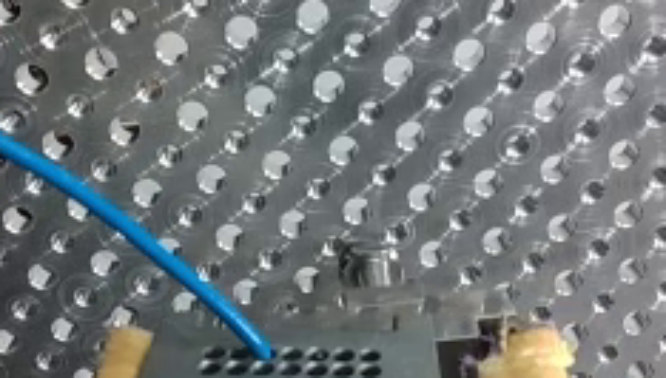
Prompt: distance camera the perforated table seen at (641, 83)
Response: roughly 0.245 m

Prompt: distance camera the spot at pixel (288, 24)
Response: roughly 0.235 m

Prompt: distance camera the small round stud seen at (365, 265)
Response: roughly 0.250 m

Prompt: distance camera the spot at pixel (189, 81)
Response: roughly 0.239 m

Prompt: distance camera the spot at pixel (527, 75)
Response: roughly 0.242 m

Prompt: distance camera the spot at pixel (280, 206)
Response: roughly 0.255 m

